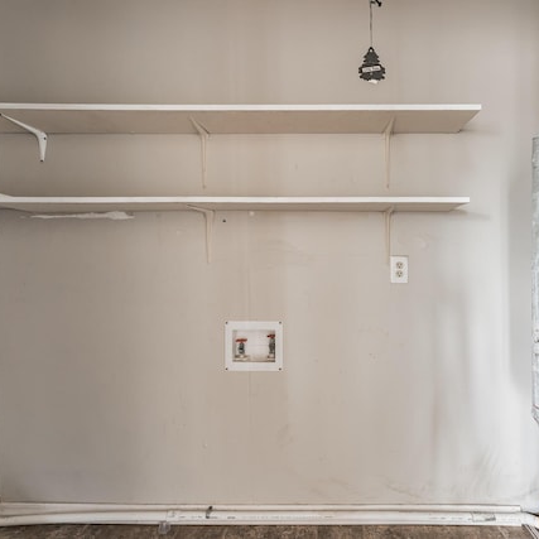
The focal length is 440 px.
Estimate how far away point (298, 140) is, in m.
1.838
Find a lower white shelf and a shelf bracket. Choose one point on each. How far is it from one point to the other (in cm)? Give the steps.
Lower white shelf: pixel (222, 203), depth ≈ 166.0 cm
Shelf bracket: pixel (388, 150), depth ≈ 182.0 cm
Gap in the image plane ≈ 69.6 cm
Depth gap = 182.0 − 166.0 = 16.0 cm
Straight-line distance = √(gap in the image plane² + depth gap²) = √(69.6² + 16.0²) = 71.4 cm
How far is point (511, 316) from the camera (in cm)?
184.4
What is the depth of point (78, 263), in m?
1.854
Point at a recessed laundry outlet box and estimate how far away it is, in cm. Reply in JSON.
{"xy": [253, 346], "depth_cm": 185.2}
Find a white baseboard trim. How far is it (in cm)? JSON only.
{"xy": [261, 514], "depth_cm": 181.6}
